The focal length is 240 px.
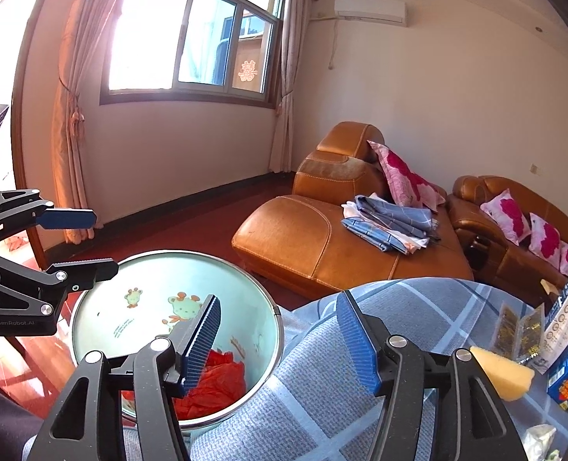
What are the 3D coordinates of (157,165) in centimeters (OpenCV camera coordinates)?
(-85.0, -44.7, 142.9)

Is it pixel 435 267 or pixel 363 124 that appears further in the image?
pixel 363 124

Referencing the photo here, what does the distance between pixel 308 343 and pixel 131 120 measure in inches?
59.85

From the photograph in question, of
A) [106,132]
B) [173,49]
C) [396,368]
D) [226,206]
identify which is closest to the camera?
[396,368]

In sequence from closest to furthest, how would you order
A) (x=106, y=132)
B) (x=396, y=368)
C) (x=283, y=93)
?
(x=396, y=368) → (x=106, y=132) → (x=283, y=93)

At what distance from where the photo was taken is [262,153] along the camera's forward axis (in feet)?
7.964

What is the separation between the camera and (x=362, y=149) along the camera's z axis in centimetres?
130.1

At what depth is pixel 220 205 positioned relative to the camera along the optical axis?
1946 millimetres

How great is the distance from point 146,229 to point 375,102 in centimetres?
239.3

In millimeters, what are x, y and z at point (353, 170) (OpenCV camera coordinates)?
(351, -305, 1156)

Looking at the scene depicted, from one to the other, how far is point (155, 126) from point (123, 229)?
2.303 ft

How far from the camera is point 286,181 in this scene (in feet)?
9.094

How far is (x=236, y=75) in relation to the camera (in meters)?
1.885

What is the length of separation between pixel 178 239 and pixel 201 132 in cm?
84.4

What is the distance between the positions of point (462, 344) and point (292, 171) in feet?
8.992

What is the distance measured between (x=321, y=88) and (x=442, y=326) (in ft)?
8.856

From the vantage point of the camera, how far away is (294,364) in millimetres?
163

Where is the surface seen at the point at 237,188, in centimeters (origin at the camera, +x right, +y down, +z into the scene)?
(-44.3, -40.6, 226.2)

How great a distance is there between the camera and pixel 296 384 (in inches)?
5.76

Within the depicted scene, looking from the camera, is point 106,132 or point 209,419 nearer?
point 209,419

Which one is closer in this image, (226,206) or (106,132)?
(106,132)

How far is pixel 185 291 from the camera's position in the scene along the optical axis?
30.5 cm

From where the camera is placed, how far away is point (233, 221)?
173.7 centimetres
